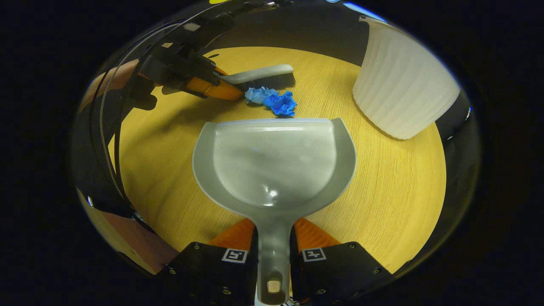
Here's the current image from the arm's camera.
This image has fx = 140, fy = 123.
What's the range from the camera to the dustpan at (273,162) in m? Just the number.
0.180

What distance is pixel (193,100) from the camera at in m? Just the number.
0.264

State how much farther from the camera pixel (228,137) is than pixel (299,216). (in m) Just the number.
0.074

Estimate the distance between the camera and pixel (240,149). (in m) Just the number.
0.189

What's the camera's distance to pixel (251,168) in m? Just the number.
0.179

